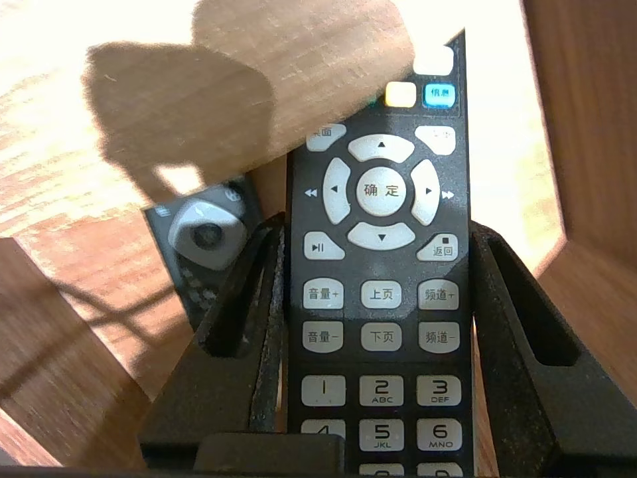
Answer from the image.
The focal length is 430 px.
Question: From the point at (521, 274), how far is the point at (212, 259)? Report lengths in millimetres. Leave out the unit.
Answer: 155

Question: Depth of the point at (255, 285) from the viewer? Report lengths in millimetres. Leave out the unit.
Answer: 86

Question: So how far away from us is the point at (485, 194) in this picture? Report lengths in millimetres. Leave out the unit.
Answer: 213

Question: Report the point-to-point distance between the point at (385, 257) and the point at (485, 194). Report lengths in millimetres. Leave out the unit.
Answer: 140

Question: Distance to the point at (521, 274) exceeds distance to the point at (622, 459) by how much? Report lengths in millimetres. Leave out the unit.
Answer: 29

Question: Is the point at (212, 259) further back in the scene than the point at (328, 190)?
Answer: yes

Question: Compute the depth of the point at (385, 257) in camera coordinates. Report lengths in millimetres. Leave out the unit.
Answer: 93

Question: distance the point at (255, 285) and the point at (328, 190)
Report lengths in millimetres. Leave out the unit.
Answer: 26

